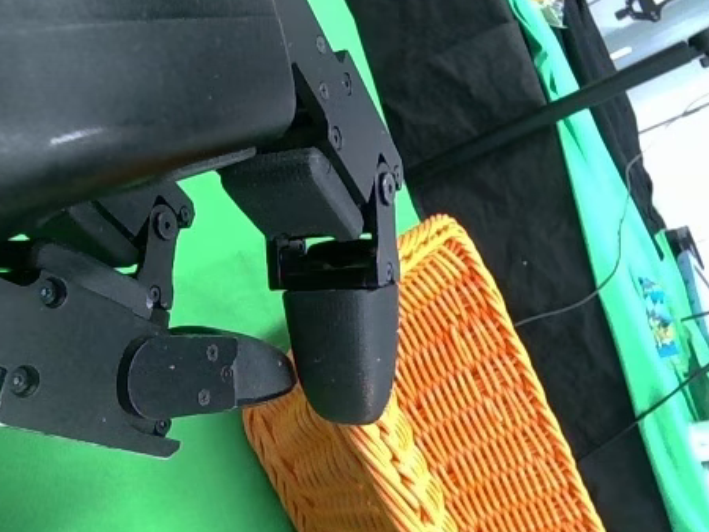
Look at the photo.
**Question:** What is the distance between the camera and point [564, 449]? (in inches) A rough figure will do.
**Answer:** Roughly 15 in.

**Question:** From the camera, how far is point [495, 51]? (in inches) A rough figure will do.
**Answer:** Roughly 31 in.

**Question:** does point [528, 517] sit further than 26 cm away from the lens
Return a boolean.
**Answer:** True

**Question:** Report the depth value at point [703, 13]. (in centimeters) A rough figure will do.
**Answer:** Roughly 125 cm.

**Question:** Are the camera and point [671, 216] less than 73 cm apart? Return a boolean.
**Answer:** False

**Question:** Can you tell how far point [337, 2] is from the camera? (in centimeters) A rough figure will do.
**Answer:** Roughly 53 cm.

